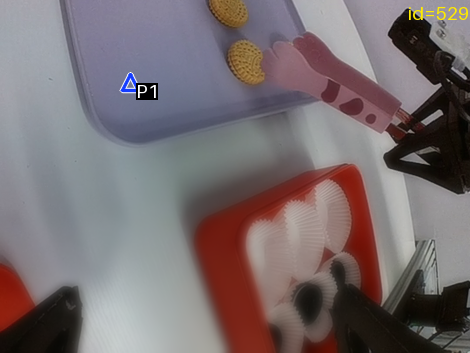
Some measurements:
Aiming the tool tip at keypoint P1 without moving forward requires 0.061 m left and 0.044 m up.
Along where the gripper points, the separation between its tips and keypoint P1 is 0.165 m.
